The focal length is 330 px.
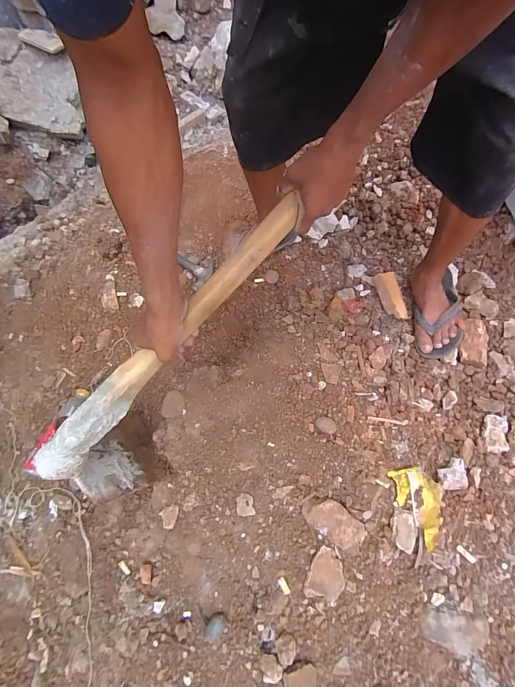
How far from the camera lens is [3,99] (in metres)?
1.281

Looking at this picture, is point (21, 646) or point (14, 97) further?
point (14, 97)

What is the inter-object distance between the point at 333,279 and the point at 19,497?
868 mm

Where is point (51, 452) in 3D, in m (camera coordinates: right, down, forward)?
(-0.293, 0.154, 0.485)

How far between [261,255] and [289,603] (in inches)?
23.70

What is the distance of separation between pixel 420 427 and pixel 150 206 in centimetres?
67.7

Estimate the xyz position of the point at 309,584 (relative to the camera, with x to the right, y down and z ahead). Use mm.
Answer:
(94, 426, 601)

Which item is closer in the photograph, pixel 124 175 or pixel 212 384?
pixel 124 175

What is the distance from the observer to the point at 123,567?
2.089ft

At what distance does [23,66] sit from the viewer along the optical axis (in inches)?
50.45

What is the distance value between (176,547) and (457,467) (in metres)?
0.571

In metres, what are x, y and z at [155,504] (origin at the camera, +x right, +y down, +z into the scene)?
(-0.197, 0.310, 0.657)

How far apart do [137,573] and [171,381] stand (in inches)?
14.03

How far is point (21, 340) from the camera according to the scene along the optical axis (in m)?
0.976

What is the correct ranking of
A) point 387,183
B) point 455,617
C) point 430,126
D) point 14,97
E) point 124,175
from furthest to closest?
point 14,97, point 387,183, point 455,617, point 430,126, point 124,175

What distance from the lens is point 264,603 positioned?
60.0 centimetres

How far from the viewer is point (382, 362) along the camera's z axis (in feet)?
2.521

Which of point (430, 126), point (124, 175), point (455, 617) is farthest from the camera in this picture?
point (455, 617)

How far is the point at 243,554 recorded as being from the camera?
0.622m

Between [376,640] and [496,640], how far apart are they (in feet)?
0.656

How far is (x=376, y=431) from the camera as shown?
2.319 ft

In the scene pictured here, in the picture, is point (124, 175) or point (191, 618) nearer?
point (124, 175)

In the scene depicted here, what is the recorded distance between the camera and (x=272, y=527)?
63.9 cm
